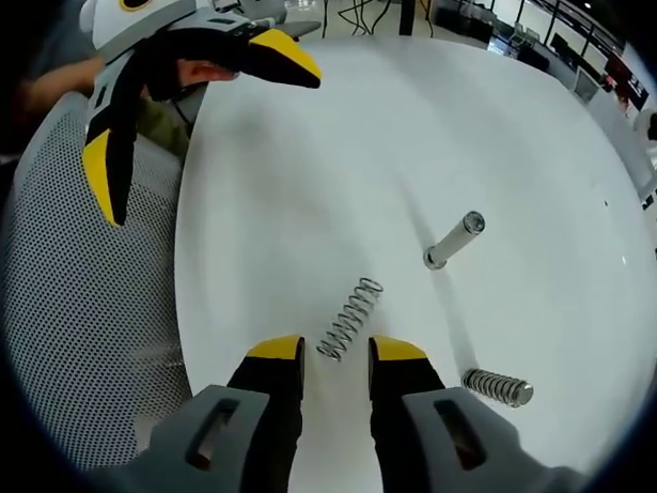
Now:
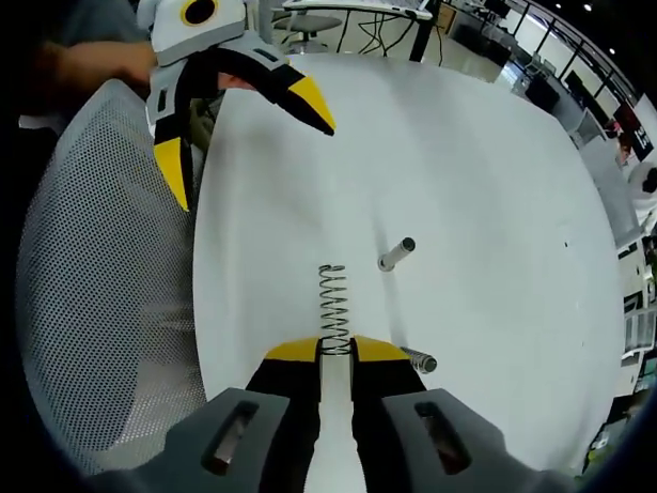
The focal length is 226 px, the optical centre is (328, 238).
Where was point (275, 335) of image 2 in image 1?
hidden
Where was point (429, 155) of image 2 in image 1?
[452, 121]
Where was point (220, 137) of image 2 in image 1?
[198, 137]
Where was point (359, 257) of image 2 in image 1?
[399, 255]
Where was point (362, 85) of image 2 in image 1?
[356, 61]
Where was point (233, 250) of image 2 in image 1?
[223, 271]
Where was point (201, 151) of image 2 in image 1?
[179, 157]
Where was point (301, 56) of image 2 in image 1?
hidden
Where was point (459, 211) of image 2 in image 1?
[502, 180]
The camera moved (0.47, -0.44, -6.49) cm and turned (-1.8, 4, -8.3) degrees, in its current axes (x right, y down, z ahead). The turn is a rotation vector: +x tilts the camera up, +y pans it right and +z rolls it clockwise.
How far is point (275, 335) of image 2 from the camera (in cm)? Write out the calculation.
Match in image 1: hidden, so can't triangulate
Depth ≈ 18.7 cm
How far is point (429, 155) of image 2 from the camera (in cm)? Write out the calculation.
Match in image 1: (452, 121)
Lens distortion: too large to triangulate
Depth ≈ 27.6 cm
